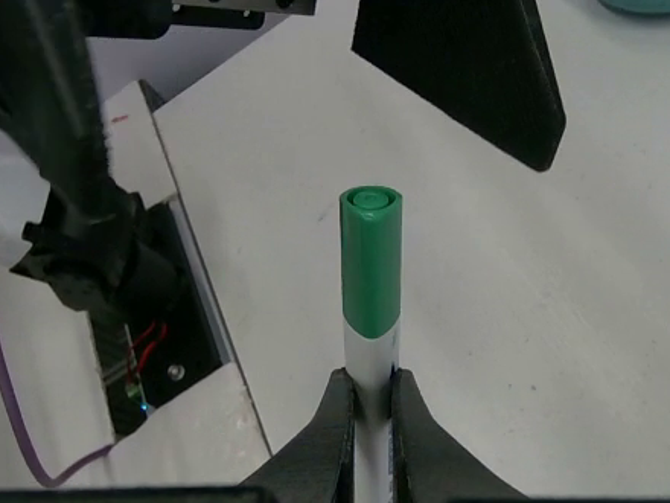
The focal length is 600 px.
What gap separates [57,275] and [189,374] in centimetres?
12.6

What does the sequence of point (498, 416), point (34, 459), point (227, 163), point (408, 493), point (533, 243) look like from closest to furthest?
point (408, 493), point (498, 416), point (533, 243), point (34, 459), point (227, 163)

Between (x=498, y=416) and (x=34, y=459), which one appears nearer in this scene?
(x=498, y=416)

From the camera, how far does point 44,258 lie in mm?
422

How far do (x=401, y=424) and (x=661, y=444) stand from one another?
305 mm

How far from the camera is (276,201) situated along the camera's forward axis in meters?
0.55

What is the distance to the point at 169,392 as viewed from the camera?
492 mm

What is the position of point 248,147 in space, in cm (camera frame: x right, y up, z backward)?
(-8.3, 10.1, -60.2)

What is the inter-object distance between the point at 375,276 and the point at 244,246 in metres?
0.43

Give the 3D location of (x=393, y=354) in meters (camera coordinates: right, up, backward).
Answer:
(0.013, -0.023, -0.133)

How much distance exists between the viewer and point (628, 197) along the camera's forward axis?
0.41 m

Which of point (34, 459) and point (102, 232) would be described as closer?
point (102, 232)

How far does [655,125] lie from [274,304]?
32.4 centimetres

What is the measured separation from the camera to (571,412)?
0.36 m

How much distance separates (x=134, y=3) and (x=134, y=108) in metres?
0.58

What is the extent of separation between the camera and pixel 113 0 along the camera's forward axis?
15.0cm

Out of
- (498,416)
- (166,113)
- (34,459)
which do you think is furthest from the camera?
(166,113)

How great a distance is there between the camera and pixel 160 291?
0.52 meters

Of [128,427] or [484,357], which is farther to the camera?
[128,427]

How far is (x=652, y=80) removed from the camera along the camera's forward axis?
0.45 meters

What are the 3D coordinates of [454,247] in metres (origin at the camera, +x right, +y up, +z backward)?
(0.091, 0.003, -0.453)

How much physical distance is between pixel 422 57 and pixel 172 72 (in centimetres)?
62.7

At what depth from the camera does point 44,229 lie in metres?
0.42
